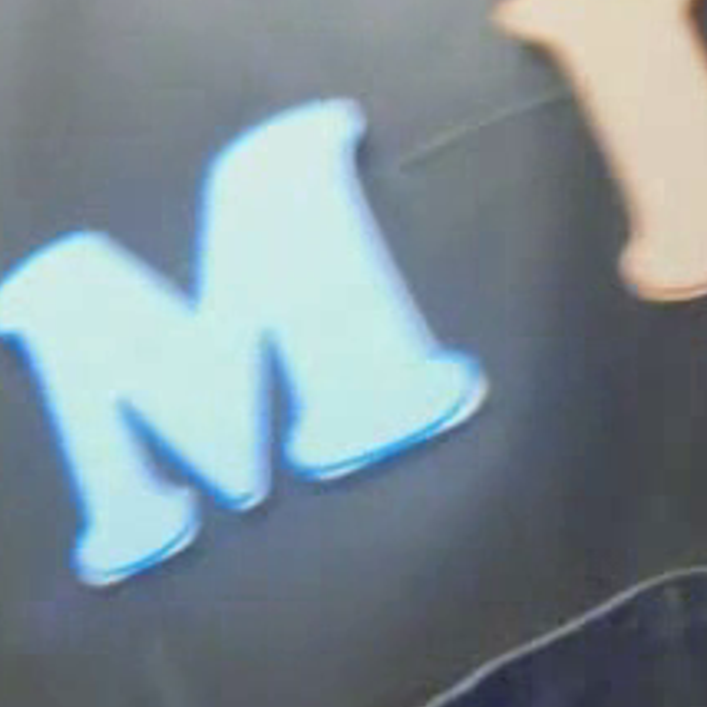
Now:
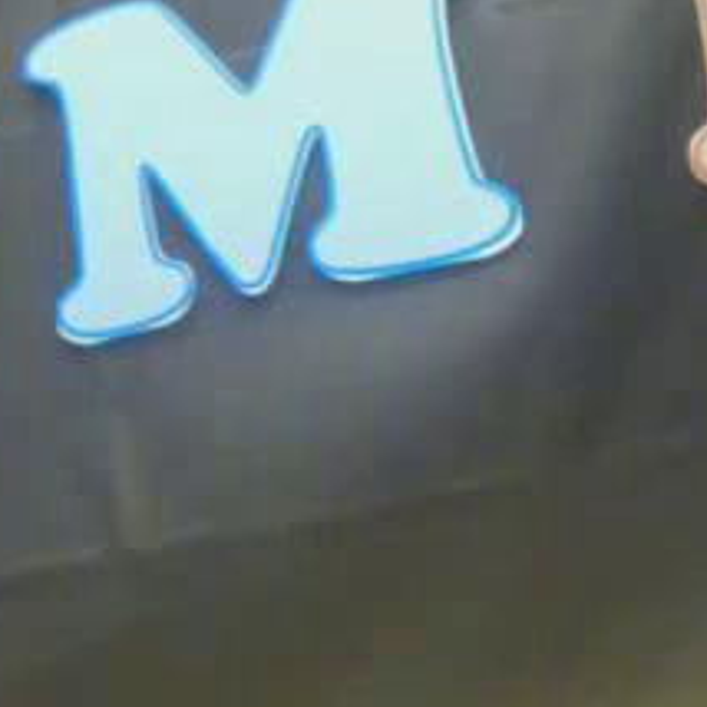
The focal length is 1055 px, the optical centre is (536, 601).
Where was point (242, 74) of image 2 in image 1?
[186, 290]
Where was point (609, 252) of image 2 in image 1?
[577, 387]
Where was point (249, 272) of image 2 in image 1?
[240, 487]
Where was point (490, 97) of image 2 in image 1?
[422, 260]
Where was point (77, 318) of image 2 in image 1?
[95, 561]
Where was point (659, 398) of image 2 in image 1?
[663, 518]
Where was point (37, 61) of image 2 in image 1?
out of view
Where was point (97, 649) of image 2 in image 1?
out of view
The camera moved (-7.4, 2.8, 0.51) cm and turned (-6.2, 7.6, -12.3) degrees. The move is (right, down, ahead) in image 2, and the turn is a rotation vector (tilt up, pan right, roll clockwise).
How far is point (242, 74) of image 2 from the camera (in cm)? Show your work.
Same point in image 1: (186, 290)
Lens distortion: too large to triangulate
Depth: about 64.9 cm
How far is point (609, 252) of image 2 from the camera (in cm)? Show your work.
Same point in image 1: (577, 387)
Lens distortion: too large to triangulate
Depth: about 68.9 cm
